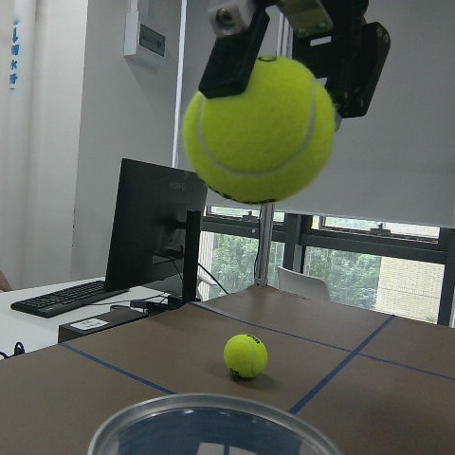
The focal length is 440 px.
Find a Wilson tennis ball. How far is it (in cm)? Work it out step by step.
Location: (258, 144)
Edges: (196, 171), (329, 95)
Span in pixels = √((329 - 196)² + (171 - 95)²) = 153 px
Physical span ≈ 7.1 cm
Distance = focal length × physical span / span in pixels = 440 × 7.1 / 153 = 20.4 cm
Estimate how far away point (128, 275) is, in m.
1.096
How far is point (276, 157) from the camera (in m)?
0.195
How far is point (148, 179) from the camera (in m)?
1.095
